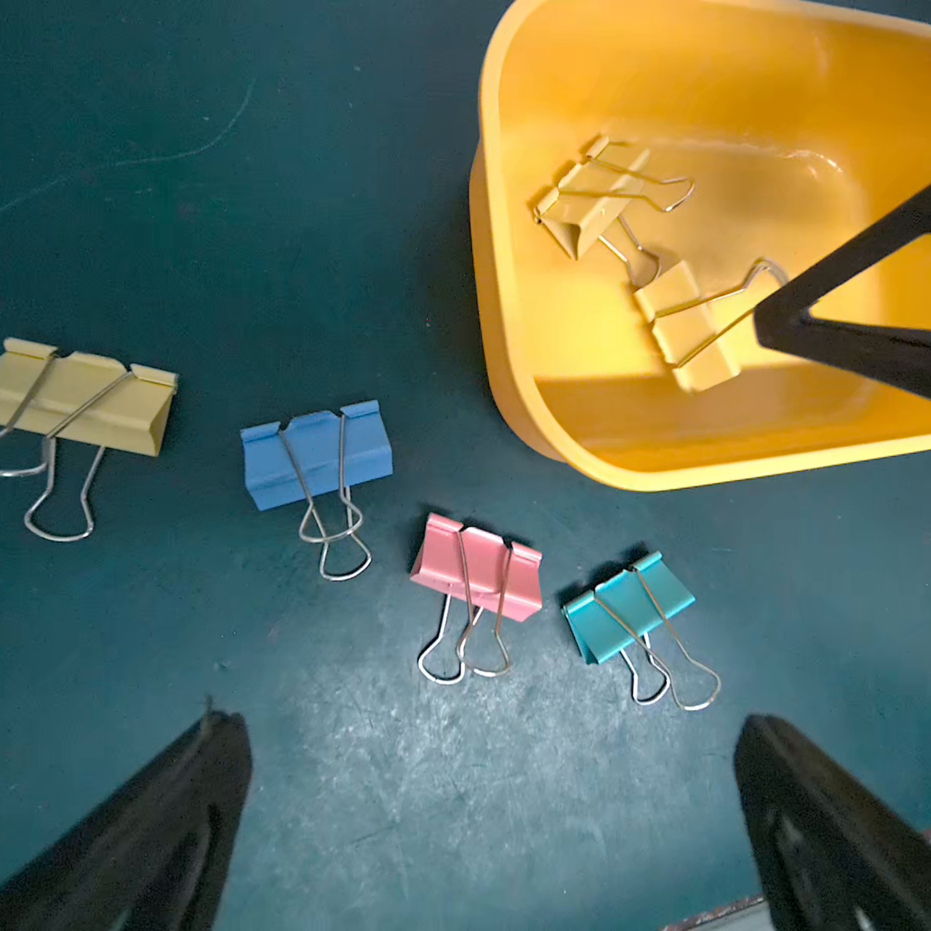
Operator: Drag the teal binder clip @ 643,596 horizontally toward the nearest side edge of the frame. Which of its sides is at the front, left or right?
Robot: right
Operator: To stack the blue clip @ 312,434 on top of the pink binder clip @ 467,564, which way across the picture must the blue clip @ 312,434 be moved, left or right?
Robot: right
Operator: If a scanner read the photo column by column starting from the right, which would it reach first: the pink binder clip @ 467,564 or the blue clip @ 312,434?
Robot: the pink binder clip
